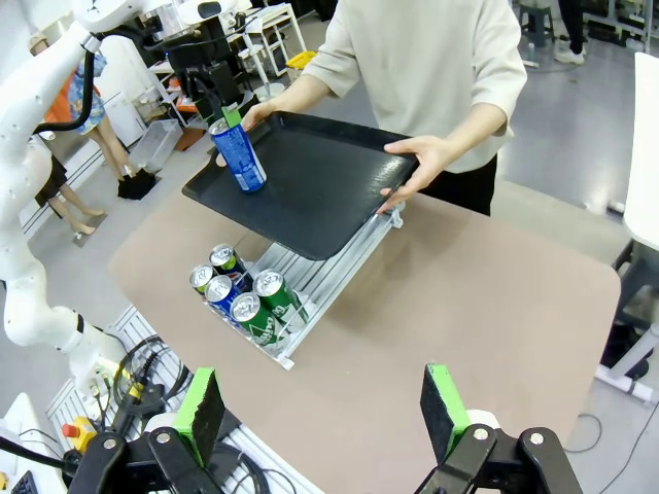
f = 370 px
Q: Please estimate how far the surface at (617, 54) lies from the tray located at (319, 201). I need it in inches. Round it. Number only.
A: 158
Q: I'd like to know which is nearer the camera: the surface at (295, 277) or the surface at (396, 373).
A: surface at (396, 373)
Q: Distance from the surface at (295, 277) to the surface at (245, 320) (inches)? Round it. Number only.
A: 9
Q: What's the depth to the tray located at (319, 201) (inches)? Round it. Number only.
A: 23
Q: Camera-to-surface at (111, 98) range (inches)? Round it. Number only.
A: 129
